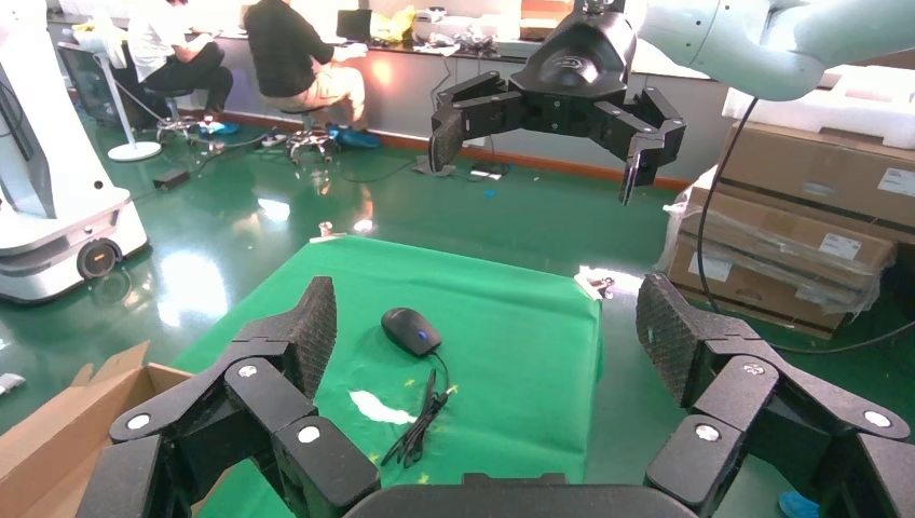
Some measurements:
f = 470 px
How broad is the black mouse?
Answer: It measures about 5.8 centimetres.
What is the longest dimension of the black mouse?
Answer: My estimate is 9.5 centimetres.
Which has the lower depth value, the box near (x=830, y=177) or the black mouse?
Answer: That's the black mouse.
